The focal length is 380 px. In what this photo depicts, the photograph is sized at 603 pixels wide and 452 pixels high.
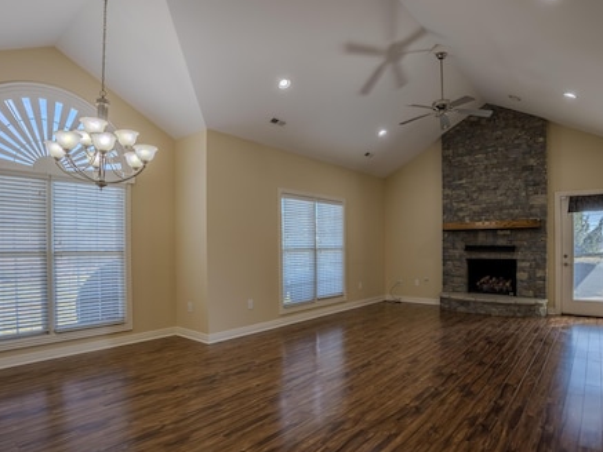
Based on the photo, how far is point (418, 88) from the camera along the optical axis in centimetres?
591

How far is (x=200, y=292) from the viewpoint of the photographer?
523 centimetres

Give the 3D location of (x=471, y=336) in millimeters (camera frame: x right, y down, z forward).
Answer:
(2349, 1541, 5052)

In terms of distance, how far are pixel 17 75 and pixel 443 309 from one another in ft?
23.8

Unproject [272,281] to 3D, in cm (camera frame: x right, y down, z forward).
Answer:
(-45, 90, 603)

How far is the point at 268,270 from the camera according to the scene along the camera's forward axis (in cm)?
599

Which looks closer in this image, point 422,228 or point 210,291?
point 210,291

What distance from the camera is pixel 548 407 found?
280 cm

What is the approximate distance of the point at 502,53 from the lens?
436 centimetres

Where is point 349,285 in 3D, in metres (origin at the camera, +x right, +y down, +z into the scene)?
(0.99, 1.23, 7.60)

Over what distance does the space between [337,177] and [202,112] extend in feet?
10.5

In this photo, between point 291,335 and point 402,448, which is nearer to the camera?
point 402,448

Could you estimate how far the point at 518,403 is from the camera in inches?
114

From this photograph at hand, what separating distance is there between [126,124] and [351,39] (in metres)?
3.15

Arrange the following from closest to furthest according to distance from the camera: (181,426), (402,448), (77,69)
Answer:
(402,448) → (181,426) → (77,69)

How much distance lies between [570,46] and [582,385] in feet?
10.2

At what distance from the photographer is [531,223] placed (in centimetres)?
659

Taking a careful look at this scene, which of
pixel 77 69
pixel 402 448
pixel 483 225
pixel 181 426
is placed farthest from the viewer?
pixel 483 225

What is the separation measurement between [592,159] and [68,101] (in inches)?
310

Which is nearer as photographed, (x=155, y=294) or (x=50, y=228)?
(x=50, y=228)

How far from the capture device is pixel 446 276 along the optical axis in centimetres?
762

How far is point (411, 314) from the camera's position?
675cm

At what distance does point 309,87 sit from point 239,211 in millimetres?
1972
